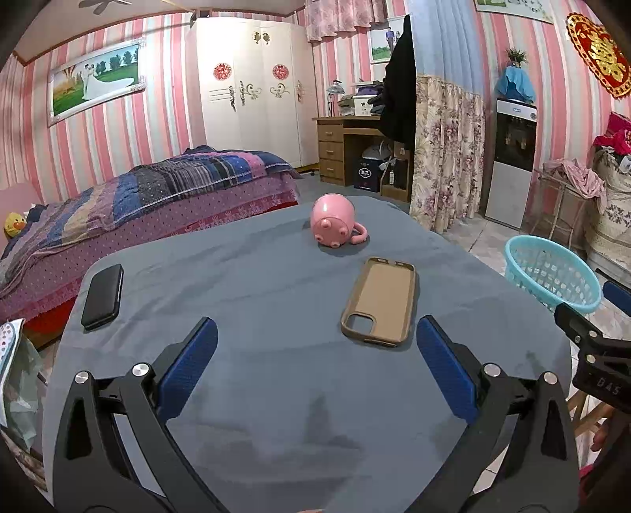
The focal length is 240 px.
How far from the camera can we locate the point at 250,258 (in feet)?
1.28

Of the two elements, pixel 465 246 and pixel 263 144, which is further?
pixel 263 144

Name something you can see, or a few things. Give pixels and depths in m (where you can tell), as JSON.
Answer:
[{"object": "tan phone case", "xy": [381, 300], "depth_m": 0.291}, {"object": "big table", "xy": [276, 395], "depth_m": 0.194}, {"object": "pink pig mug", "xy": [334, 225], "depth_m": 0.386}, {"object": "white wardrobe", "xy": [252, 99], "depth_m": 2.310}, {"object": "bed", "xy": [150, 197], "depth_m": 0.940}, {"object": "black phone", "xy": [103, 295]}]

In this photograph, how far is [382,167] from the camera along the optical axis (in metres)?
2.15

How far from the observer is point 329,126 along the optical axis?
2286mm

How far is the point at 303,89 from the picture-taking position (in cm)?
266.2

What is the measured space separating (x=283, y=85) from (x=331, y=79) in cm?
62.9

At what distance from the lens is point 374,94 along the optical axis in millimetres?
2011

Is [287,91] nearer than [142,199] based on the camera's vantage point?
No

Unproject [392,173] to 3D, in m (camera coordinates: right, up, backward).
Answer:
(0.702, 0.711, -2.079)

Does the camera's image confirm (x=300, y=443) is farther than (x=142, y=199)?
No

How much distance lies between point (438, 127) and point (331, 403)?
4.098 feet

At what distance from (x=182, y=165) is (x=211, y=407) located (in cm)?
149.8

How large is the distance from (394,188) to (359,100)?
1058 millimetres

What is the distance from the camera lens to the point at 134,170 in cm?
197.1

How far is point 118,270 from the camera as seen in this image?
0.35 metres

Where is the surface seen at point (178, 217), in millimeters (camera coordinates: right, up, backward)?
(-658, 161, -1030)

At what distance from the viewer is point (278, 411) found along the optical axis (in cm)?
18.0
